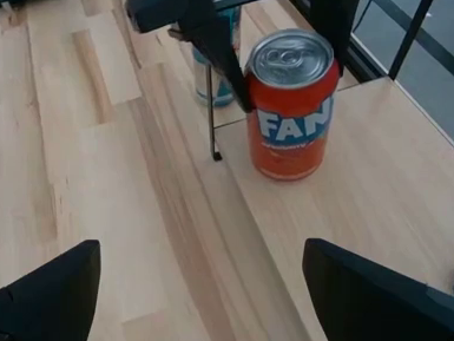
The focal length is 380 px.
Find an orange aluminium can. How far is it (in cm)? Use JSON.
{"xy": [293, 66], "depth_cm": 25.3}
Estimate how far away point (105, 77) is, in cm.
51.9
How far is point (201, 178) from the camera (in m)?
0.41
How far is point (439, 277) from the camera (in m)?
0.29
